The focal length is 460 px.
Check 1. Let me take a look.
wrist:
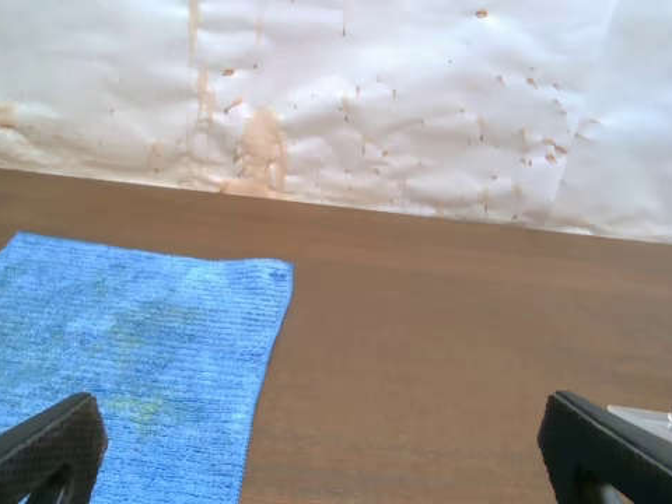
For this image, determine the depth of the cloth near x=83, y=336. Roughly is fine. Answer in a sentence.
The camera is 344 mm from the cloth near x=83, y=336.

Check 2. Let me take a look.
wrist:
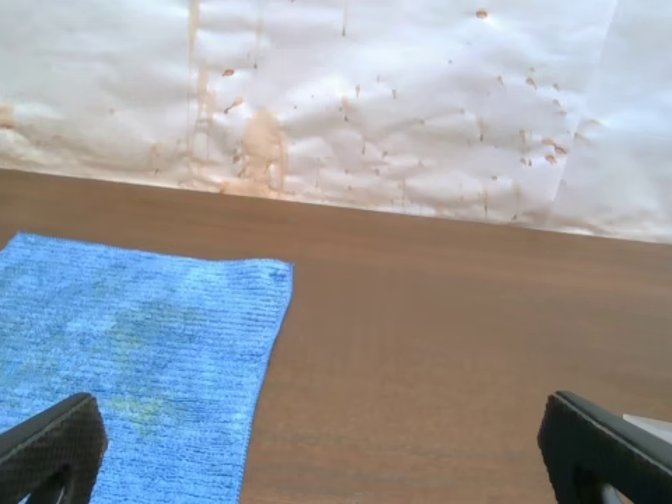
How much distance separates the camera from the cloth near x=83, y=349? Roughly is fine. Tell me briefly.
Around 332 mm.

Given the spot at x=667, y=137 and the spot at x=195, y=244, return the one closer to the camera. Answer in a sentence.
It's the spot at x=195, y=244.

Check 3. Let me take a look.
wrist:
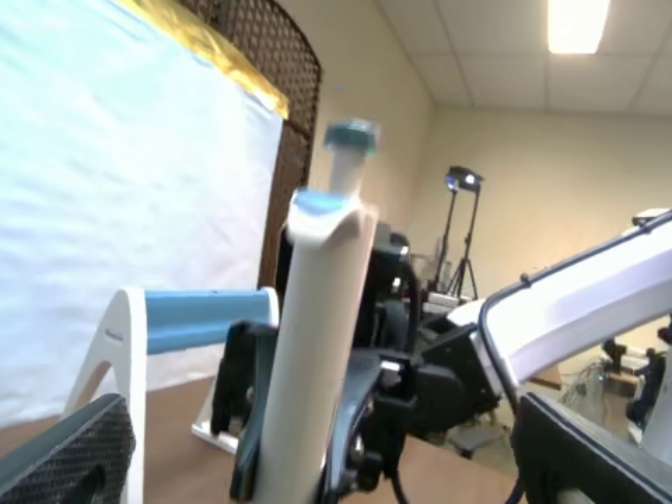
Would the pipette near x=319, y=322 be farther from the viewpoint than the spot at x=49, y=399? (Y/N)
N

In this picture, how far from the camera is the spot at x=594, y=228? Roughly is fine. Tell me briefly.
Somewhere near 3618 mm.

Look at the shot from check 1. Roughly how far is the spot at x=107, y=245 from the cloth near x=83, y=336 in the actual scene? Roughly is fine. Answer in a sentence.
It's about 146 mm.

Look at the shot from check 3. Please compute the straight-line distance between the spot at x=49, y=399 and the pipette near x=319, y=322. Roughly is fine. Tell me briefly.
Roughly 764 mm.

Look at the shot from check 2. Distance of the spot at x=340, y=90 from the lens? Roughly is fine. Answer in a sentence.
The depth is 565 mm.

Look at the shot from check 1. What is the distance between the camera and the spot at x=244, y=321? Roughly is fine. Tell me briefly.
386 mm or so.

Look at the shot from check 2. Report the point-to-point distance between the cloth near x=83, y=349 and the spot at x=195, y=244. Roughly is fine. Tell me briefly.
Around 183 mm.

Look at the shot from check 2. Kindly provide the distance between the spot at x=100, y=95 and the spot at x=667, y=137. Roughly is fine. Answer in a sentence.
I get 718 mm.

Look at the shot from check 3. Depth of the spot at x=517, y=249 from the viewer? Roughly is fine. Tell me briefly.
Depth: 3772 mm.

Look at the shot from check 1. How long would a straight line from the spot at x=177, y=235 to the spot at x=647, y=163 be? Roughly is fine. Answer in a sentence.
It comes to 589 mm.

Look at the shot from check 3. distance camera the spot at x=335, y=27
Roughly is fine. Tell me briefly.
Around 2577 mm.

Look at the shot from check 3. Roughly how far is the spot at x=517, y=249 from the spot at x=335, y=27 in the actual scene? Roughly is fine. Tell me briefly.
About 2277 mm.

